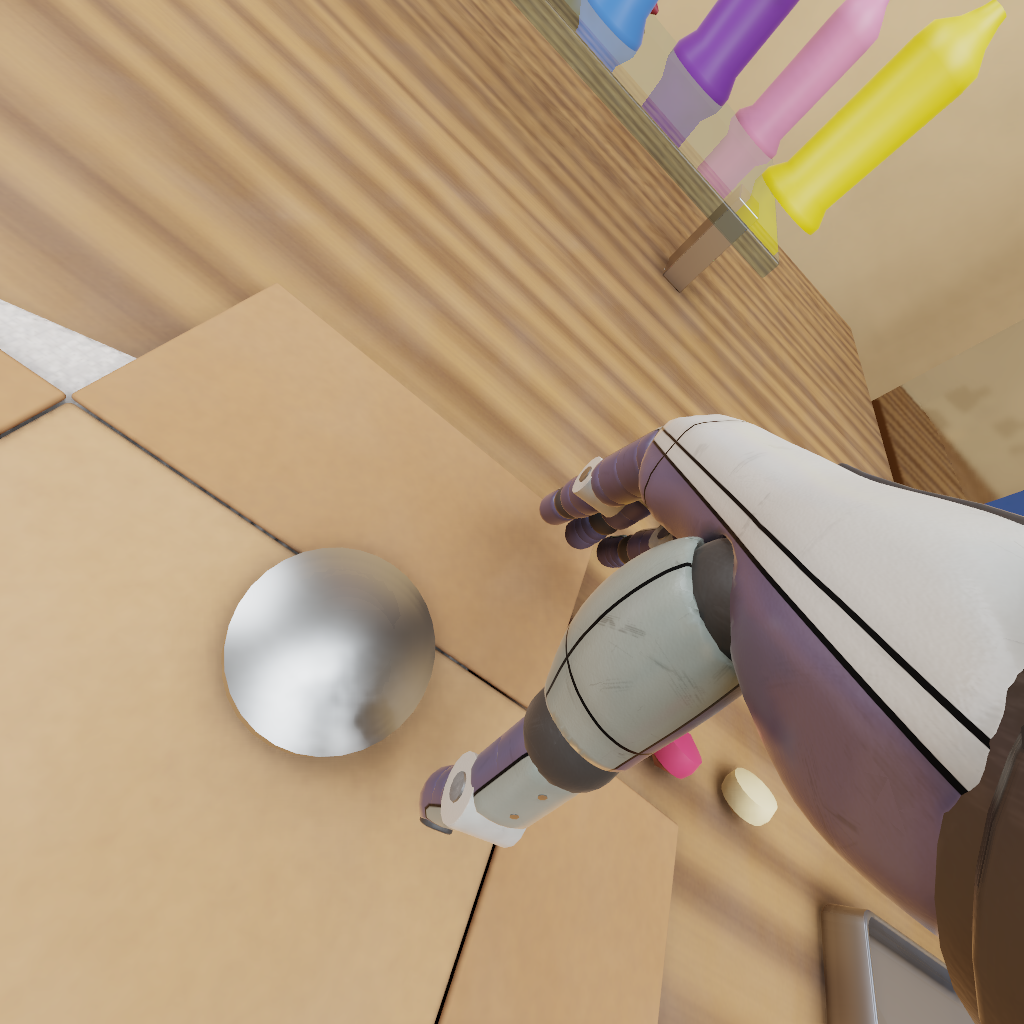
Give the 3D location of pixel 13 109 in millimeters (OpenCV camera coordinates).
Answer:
(-208, -168, 200)

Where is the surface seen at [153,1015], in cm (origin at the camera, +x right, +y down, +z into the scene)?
(-8.2, 11.6, 11.0)

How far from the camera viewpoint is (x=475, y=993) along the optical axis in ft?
0.475

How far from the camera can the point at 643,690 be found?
3.18 inches

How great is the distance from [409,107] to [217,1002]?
522 mm

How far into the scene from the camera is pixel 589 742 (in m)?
0.089

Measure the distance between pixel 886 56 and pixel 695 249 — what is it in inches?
31.30

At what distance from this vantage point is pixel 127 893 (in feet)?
0.380

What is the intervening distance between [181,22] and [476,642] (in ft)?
1.290

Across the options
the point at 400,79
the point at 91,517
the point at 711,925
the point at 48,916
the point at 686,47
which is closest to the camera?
the point at 48,916

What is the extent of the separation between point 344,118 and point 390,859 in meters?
0.428

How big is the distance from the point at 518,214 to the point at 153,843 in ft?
1.506

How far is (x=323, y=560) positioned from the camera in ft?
0.534

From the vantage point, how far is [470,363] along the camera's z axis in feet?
0.961

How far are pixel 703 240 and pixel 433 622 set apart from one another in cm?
51.7

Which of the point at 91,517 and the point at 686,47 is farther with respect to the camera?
the point at 686,47

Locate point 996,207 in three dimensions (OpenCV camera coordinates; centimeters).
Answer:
(95.3, -59.9, 94.1)

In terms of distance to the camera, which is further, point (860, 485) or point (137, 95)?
point (137, 95)

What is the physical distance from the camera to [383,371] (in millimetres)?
229

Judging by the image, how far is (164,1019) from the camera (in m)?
0.111

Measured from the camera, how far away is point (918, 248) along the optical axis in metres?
1.022

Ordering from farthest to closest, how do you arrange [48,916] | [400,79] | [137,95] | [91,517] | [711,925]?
[400,79] > [137,95] > [711,925] > [91,517] > [48,916]

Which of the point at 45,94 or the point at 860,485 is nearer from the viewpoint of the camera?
the point at 860,485
